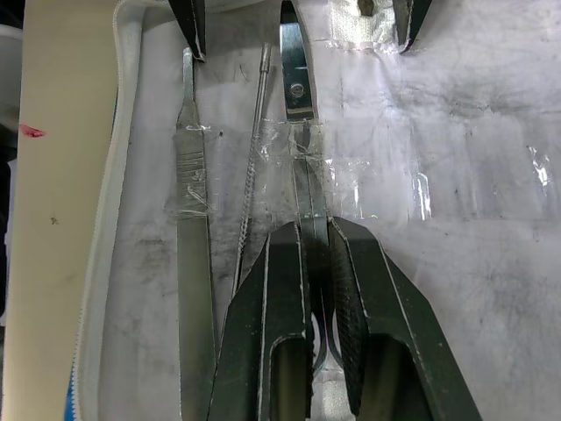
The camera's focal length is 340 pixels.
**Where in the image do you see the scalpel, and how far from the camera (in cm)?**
<192, 219>, 11 centimetres

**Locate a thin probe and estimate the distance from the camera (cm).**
<252, 167>, 12 centimetres

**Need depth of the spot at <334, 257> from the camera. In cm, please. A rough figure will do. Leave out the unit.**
9

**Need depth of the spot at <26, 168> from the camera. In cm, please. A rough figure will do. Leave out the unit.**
13

